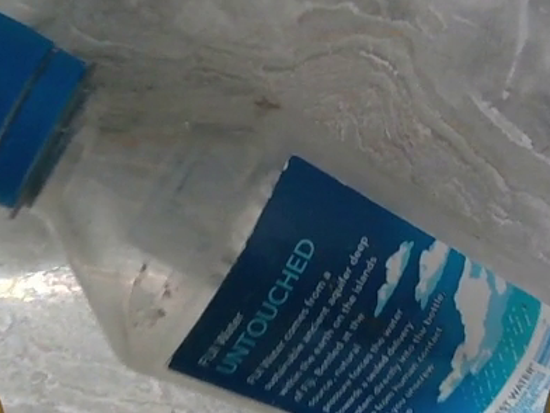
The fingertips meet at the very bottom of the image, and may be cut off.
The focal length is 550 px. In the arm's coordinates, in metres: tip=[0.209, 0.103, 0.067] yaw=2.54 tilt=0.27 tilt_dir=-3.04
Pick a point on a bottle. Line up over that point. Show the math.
Bottle: at (257, 269)
Going straight down, the gripper lands at: (275, 409)
Error right in the image: about -0.003 m
Error up in the image: about 0.028 m
Image right, in the arm's axes = (cos(yaw), sin(yaw)) = (cos(2.54), sin(2.54)) = (-0.824, 0.566)
Image up, in the arm's axes = (-sin(yaw), cos(yaw)) = (-0.566, -0.824)
Move = error right * image right + error up * image up = -0.003 * (-0.824, 0.566) + 0.028 * (-0.566, -0.824) = (-0.013, -0.025) m
Goal = tip + move = (0.209, 0.103) + (-0.013, -0.025) = (0.196, 0.078) m
Distance to move = sqrt((-0.013)^2 + (-0.025)^2) = 0.028 m
Lined up to begin with (within 0.02 m)? 0.028 >= 0.02, so no
